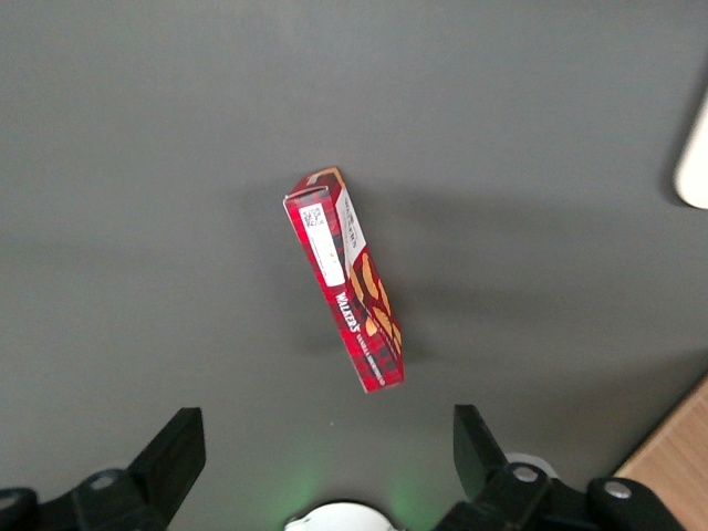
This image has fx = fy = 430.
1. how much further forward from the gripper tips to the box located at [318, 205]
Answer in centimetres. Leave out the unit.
22.1
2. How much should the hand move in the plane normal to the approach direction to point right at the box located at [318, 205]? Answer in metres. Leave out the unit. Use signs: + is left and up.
[0.020, 0.074]
